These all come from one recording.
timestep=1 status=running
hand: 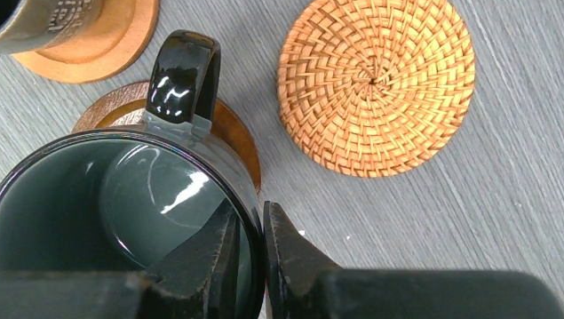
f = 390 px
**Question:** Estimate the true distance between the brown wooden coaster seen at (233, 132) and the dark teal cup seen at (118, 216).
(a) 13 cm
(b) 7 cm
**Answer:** b

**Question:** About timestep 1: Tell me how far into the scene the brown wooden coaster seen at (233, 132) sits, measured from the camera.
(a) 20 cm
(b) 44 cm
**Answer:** a

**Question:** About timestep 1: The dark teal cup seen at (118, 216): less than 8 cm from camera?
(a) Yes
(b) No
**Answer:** b

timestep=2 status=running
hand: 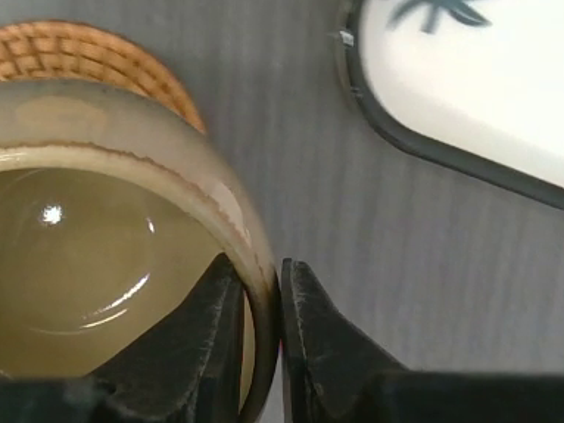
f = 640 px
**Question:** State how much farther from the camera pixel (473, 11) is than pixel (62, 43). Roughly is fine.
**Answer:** 4 cm

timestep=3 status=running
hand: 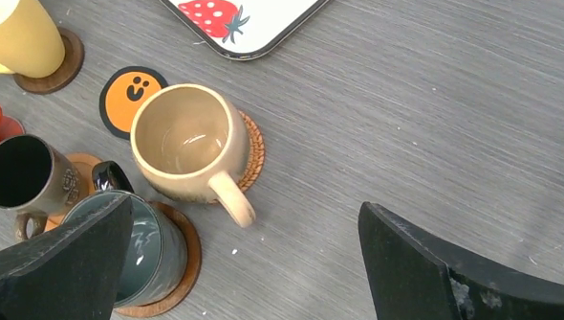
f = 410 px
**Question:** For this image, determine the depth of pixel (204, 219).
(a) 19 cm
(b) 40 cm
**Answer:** b

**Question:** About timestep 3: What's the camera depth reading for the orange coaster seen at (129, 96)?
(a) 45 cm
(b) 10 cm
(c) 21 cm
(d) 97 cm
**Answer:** a

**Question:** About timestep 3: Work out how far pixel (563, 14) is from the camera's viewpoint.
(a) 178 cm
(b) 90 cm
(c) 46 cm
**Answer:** c

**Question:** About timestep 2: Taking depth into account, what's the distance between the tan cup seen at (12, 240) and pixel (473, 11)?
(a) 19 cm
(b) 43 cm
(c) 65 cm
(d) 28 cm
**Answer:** a

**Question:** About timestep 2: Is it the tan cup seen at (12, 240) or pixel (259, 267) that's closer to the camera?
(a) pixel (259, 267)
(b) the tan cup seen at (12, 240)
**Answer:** a

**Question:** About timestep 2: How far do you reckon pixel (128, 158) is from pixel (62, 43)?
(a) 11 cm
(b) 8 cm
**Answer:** a

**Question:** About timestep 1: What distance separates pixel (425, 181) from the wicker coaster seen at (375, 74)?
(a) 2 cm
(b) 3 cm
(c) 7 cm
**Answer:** c

